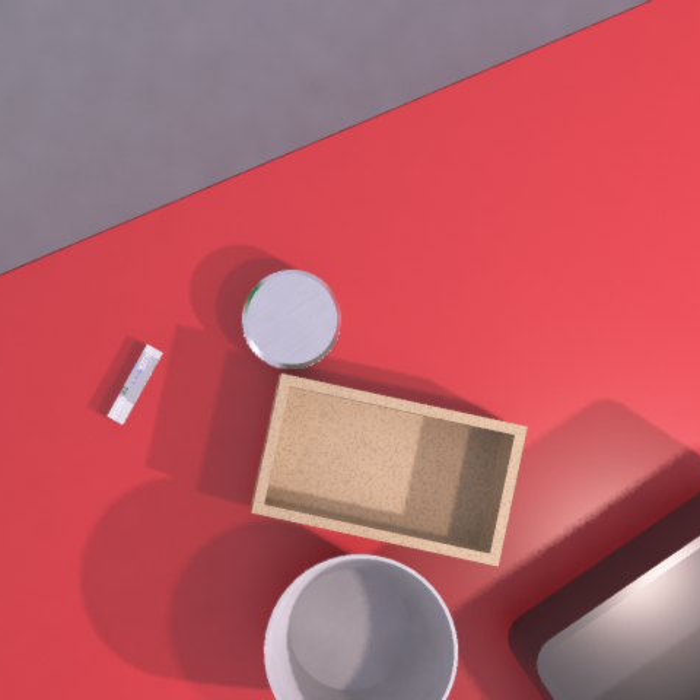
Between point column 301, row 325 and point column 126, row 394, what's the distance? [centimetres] 16.3
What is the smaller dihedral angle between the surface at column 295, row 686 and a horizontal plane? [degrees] 76
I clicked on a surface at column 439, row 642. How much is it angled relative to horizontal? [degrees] 78
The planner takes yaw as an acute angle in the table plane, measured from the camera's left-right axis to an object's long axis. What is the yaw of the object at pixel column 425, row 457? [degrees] 12
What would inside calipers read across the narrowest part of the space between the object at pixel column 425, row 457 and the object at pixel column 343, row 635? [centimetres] 1.4
